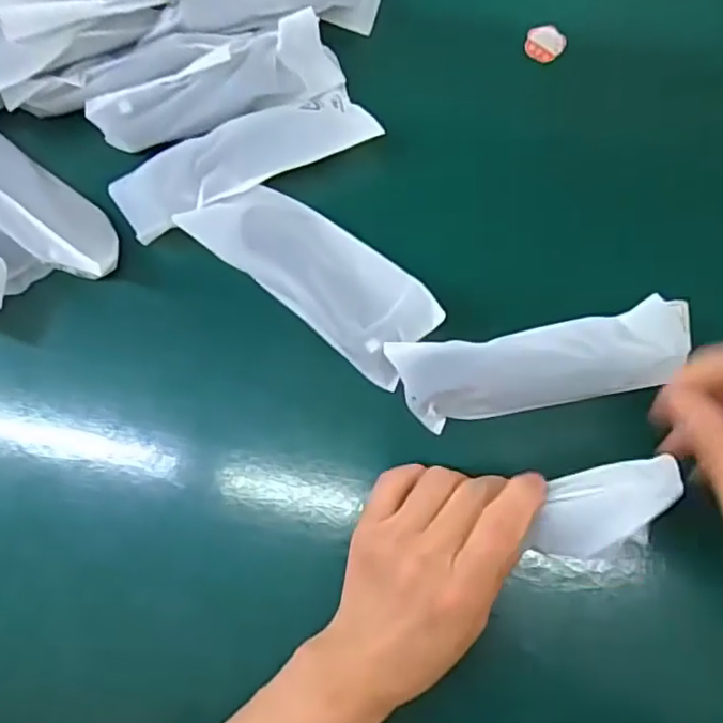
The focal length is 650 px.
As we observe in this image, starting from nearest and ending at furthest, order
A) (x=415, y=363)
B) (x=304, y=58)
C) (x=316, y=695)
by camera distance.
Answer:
1. (x=316, y=695)
2. (x=415, y=363)
3. (x=304, y=58)

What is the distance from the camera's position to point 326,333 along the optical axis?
37.2 centimetres

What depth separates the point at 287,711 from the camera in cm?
30.4

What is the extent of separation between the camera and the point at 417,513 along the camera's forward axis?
31.3 centimetres

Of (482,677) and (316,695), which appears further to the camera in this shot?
(482,677)

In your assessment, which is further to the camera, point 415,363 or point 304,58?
point 304,58

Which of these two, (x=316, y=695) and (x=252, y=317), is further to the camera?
(x=252, y=317)

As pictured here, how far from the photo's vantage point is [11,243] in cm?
38.3

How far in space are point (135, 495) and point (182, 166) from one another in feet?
0.622

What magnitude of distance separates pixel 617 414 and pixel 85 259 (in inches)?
12.77

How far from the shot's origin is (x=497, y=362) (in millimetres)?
346

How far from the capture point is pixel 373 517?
1.050 ft

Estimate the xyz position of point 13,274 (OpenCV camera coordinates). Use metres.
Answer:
(-0.206, -0.051, 0.385)

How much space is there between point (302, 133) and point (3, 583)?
1.032 feet

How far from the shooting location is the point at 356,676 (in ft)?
0.978

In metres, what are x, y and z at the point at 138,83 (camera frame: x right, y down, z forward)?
(-0.133, -0.166, 0.390)

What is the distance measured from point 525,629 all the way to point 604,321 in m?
0.171

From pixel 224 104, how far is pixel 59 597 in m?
0.306

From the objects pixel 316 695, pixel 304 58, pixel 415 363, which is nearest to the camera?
pixel 316 695

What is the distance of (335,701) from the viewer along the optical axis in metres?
0.302

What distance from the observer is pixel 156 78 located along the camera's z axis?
39.1 cm

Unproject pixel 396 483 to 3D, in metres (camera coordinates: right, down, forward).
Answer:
(0.018, 0.062, 0.329)

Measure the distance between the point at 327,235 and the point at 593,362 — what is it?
15.7cm
